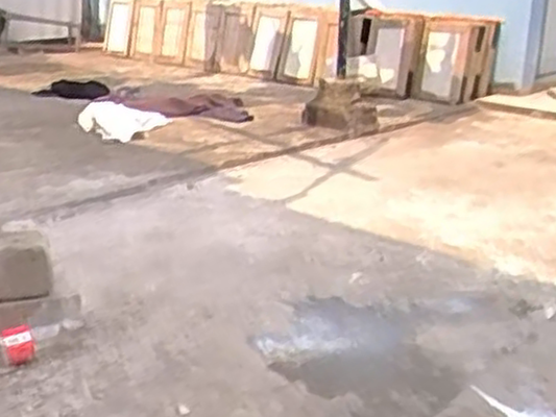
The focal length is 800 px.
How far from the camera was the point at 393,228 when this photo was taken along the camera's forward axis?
2.16 meters

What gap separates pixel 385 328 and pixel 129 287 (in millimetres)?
543

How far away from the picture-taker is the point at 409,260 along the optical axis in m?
1.86

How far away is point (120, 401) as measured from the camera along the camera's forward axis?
4.173ft

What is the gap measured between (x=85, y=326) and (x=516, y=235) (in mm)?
1235

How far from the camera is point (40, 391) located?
1286mm

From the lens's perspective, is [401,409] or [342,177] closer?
[401,409]

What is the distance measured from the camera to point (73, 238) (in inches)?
78.14

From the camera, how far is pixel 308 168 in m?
2.68

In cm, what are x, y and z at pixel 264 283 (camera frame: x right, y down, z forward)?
(-3.0, 16.3, 173.9)

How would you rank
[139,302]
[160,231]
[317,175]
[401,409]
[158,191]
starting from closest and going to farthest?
[401,409] < [139,302] < [160,231] < [158,191] < [317,175]

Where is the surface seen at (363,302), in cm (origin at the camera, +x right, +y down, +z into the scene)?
(18.0, 19.9, 167.6)

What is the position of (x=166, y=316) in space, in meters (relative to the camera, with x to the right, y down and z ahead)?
(-0.220, 0.212, 1.571)

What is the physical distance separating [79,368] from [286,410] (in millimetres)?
363

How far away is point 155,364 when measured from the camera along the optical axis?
1.39 meters

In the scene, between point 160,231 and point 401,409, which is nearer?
point 401,409

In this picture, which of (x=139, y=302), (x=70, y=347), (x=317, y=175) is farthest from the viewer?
(x=317, y=175)

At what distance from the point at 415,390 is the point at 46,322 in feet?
2.10

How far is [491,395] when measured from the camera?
0.75m

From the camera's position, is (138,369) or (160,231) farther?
(160,231)

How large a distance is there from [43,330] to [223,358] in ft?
1.03

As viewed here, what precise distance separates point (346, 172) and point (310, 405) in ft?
4.68

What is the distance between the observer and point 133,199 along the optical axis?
2.25 m
